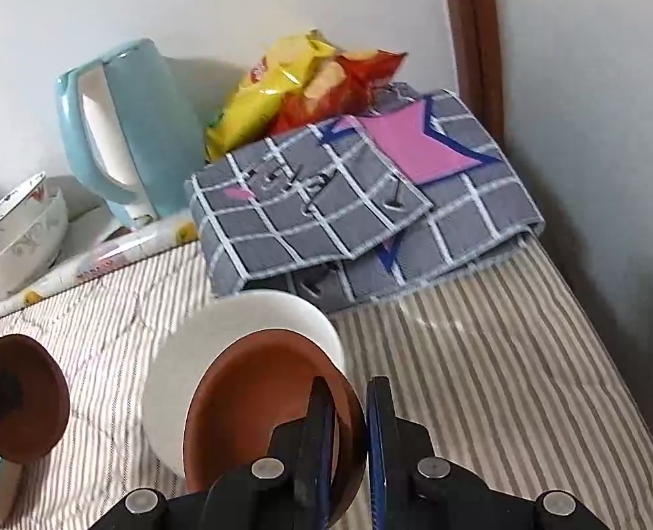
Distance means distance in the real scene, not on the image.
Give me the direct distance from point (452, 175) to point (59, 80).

366 millimeters or so.

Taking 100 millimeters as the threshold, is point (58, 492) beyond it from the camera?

yes

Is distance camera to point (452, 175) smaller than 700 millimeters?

yes

